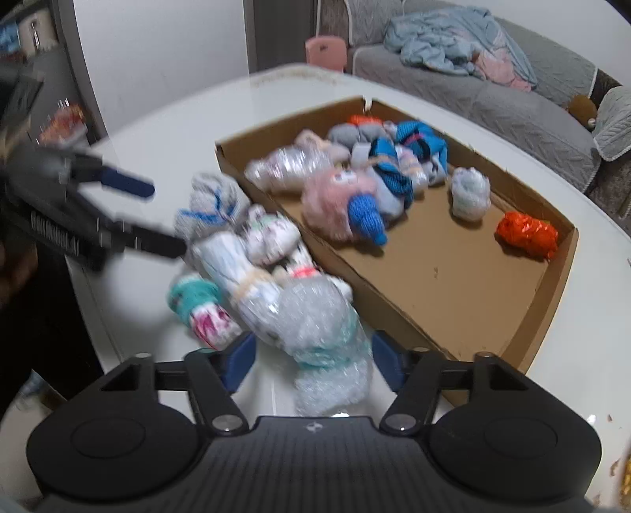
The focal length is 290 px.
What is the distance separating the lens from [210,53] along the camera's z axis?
42.87 inches

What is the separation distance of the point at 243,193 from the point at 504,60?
4.905 feet

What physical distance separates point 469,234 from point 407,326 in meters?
0.154

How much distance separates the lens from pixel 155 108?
107.0 centimetres

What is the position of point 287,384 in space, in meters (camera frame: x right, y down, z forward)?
(-0.017, 0.076, 0.185)

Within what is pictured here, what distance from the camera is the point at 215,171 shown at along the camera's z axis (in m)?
0.327

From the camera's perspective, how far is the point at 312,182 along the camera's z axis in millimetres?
245

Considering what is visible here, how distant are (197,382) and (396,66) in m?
1.334

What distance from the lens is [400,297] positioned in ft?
0.726

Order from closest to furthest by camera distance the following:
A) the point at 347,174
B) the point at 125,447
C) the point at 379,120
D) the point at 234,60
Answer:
the point at 125,447
the point at 347,174
the point at 379,120
the point at 234,60

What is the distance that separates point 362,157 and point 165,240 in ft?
0.639

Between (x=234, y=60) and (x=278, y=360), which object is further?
(x=234, y=60)

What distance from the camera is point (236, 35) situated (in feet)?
3.663

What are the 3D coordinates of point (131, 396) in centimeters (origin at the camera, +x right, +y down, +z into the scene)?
(-4.5, 3.1, 5.8)

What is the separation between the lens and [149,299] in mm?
222

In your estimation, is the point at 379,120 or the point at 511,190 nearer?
the point at 511,190

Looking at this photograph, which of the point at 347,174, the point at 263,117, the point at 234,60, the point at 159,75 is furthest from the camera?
the point at 234,60

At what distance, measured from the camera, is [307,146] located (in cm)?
29.9

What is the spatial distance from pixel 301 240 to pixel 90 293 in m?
0.211

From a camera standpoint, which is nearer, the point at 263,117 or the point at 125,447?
the point at 125,447

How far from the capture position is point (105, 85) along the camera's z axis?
0.804m

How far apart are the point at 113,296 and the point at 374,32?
155.6cm

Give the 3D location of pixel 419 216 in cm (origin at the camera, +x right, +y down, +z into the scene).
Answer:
(10.4, -5.3, 27.2)
